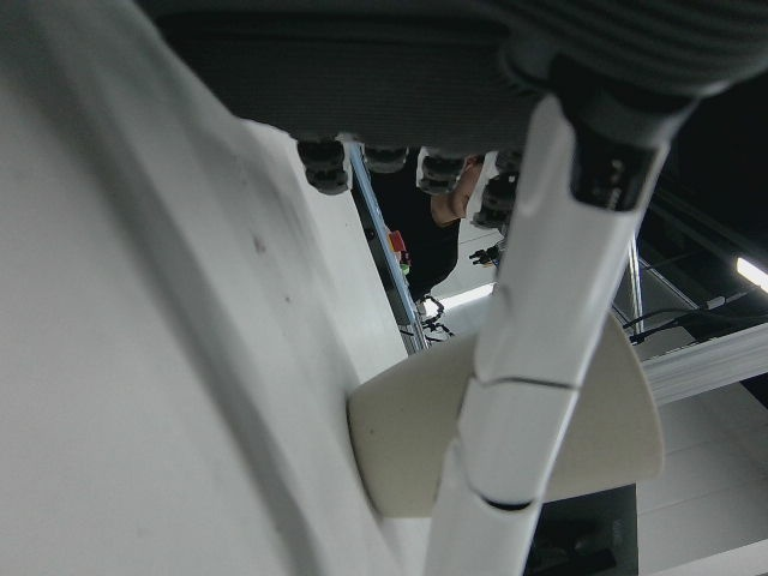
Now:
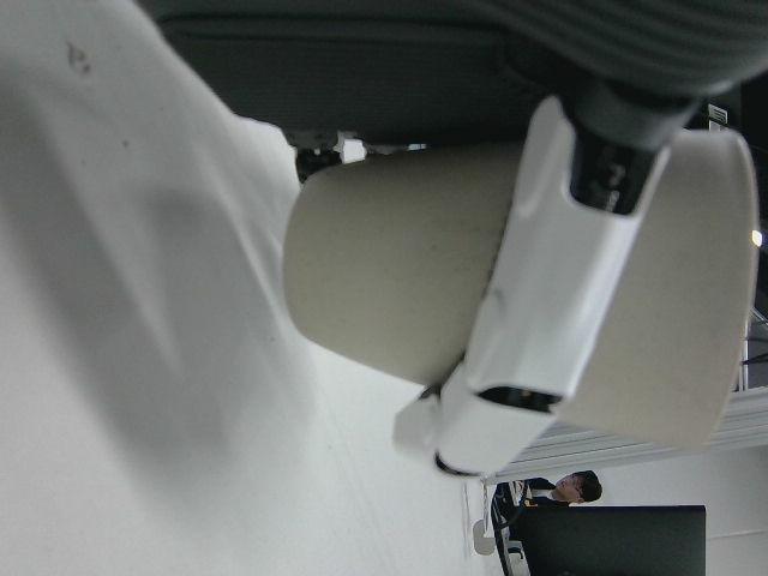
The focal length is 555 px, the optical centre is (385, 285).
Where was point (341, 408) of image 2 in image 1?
hidden
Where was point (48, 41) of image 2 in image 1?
[247, 240]
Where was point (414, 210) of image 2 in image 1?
hidden
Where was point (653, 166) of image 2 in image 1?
on the gripper
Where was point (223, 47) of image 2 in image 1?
on the gripper
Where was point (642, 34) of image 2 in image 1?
on the gripper
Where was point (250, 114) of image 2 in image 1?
on the gripper
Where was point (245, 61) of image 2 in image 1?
on the gripper
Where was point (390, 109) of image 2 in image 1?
on the gripper
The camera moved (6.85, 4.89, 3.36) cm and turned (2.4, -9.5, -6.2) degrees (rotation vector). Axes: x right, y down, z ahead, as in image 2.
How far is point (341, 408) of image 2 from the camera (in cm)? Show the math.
Match in image 1: hidden, so can't triangulate
Estimated depth ≈ 27.7 cm
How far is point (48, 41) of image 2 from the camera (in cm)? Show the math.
Match in image 1: (247, 240)
Lens distortion: small
Corrected for the turn = (247, 240) rotated by (-2.4, 9.5, 6.2) degrees = (346, 255)
Disparity in x = 346 - 48 = 298 px
Pixels from centre = 346 - 385 = -39 px
Depth = (focal length × move right - pixels from centre × move ahead) / disparity = (555 × 6.85 - (-39) × 3.36) / 298 = (3801.75 - (-131.04)) / 298 = 3932.79 / 298 = 13.2 cm
